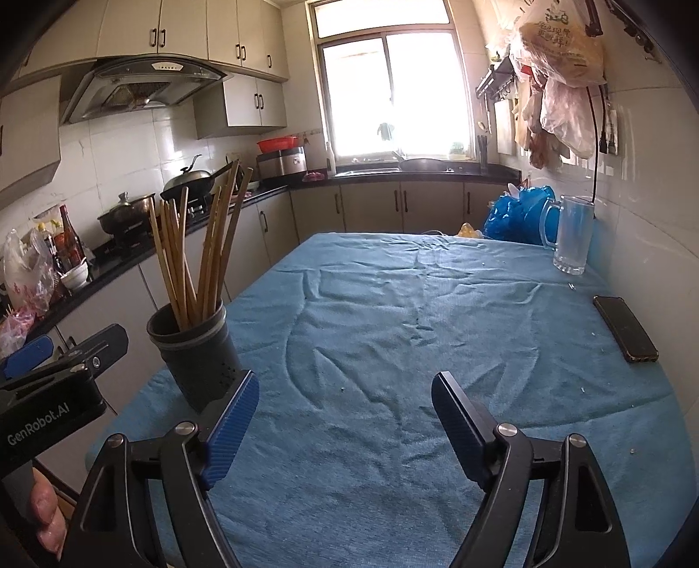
### How far from the blue cloth at [415, 314] is the spot at [176, 258] (cm)? Number only.
29.9

